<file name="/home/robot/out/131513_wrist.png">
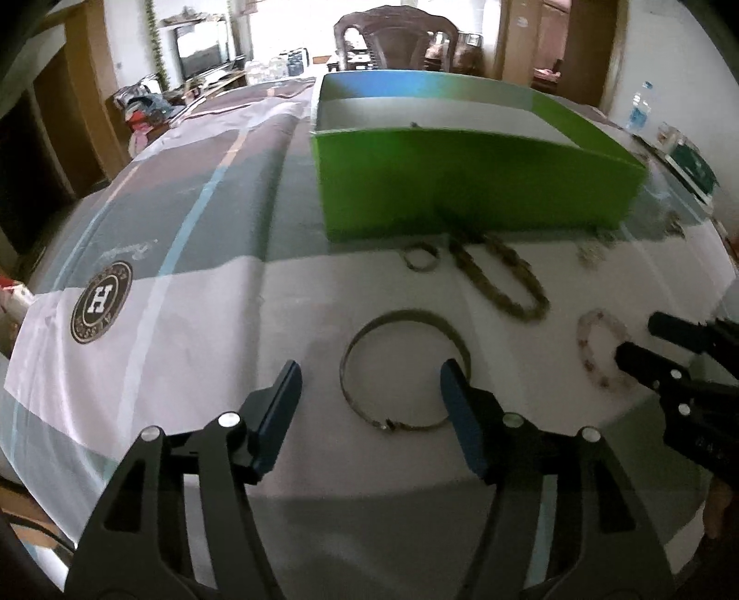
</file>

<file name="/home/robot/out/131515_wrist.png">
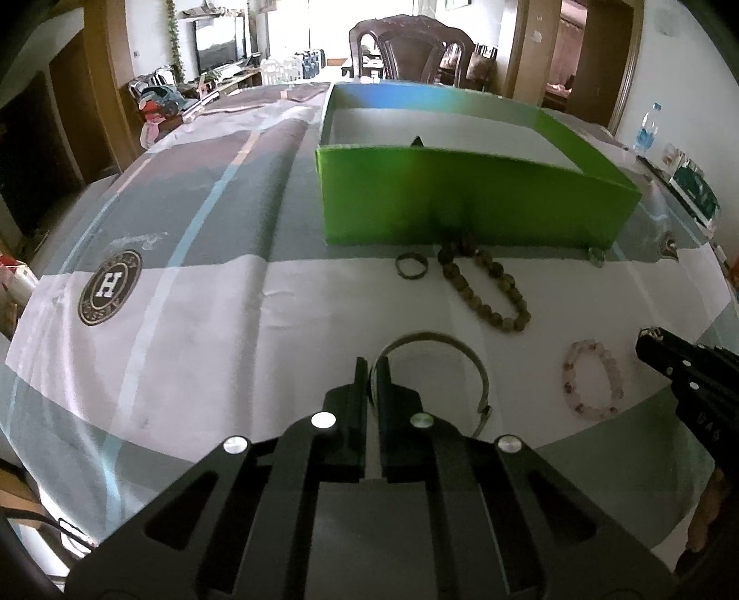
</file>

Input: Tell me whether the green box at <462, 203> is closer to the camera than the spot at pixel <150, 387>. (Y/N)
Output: N.
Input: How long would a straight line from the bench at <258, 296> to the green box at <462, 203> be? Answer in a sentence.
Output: The Euclidean distance from the bench at <258, 296> to the green box at <462, 203> measures 5.6 in.
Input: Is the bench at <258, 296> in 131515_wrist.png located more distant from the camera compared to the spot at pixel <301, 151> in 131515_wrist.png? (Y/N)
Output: N.
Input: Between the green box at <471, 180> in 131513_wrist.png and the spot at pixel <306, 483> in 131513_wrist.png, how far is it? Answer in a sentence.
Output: From the spot at pixel <306, 483> in 131513_wrist.png to the green box at <471, 180> in 131513_wrist.png it is 7.0 in.
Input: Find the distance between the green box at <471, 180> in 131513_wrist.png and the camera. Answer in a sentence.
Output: The distance between the lens and the green box at <471, 180> in 131513_wrist.png is 5.9 in.
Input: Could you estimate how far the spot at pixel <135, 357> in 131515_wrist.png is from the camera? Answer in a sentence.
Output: Seen from the camera, the spot at pixel <135, 357> in 131515_wrist.png lies at a depth of 5.3 in.
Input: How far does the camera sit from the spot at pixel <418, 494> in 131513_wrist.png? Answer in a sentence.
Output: From where the picture was taken, the spot at pixel <418, 494> in 131513_wrist.png is about 3.7 in away.
